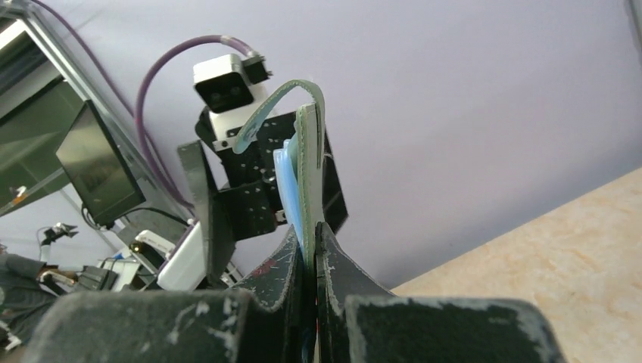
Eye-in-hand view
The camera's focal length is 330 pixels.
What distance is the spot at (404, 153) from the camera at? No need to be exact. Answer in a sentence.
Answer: The camera sees the spot at (404, 153) at a depth of 73 centimeters.
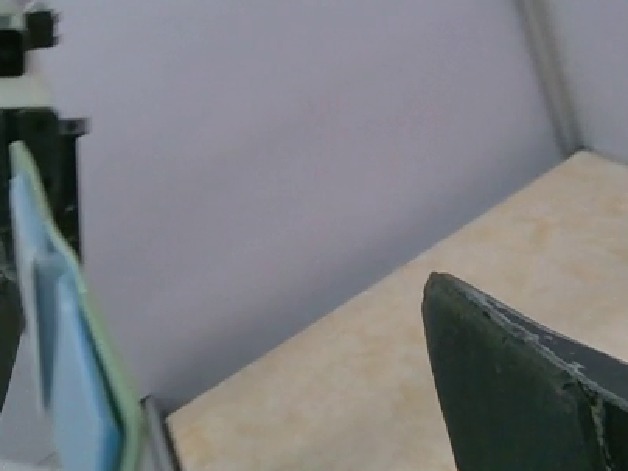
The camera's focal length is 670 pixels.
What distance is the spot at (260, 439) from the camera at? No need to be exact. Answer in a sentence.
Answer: The camera sees the spot at (260, 439) at a depth of 81 centimeters.
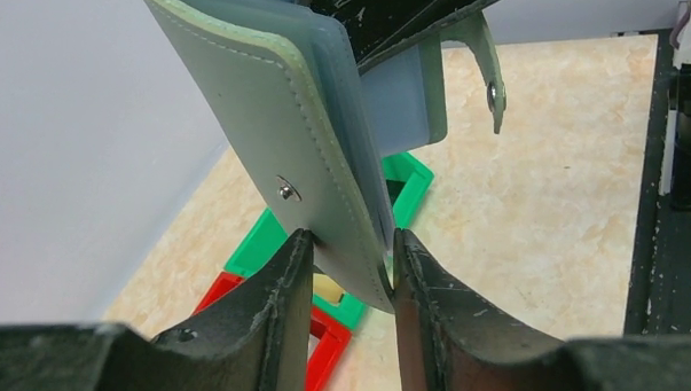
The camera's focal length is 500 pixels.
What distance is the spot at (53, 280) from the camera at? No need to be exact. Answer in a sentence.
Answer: The camera sees the spot at (53, 280) at a depth of 74 centimeters.
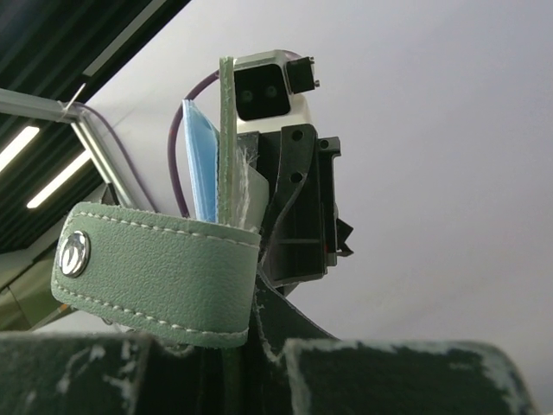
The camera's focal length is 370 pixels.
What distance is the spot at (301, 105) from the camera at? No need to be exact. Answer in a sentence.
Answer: The camera sees the spot at (301, 105) at a depth of 29 centimeters.
